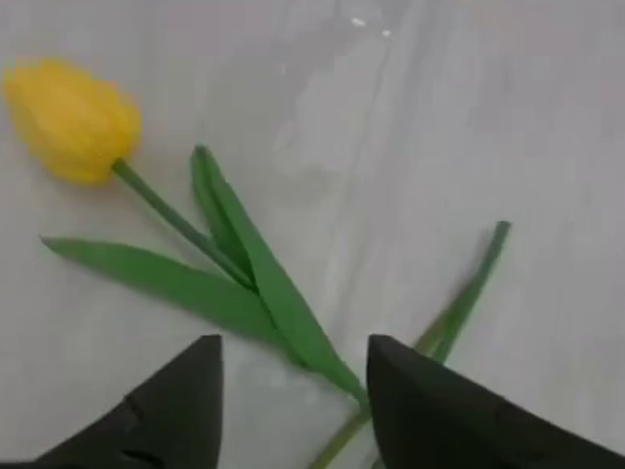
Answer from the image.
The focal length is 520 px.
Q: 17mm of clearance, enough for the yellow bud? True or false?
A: false
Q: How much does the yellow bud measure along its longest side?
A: around 48mm
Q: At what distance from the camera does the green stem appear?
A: around 185mm
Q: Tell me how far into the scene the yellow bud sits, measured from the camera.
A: around 168mm
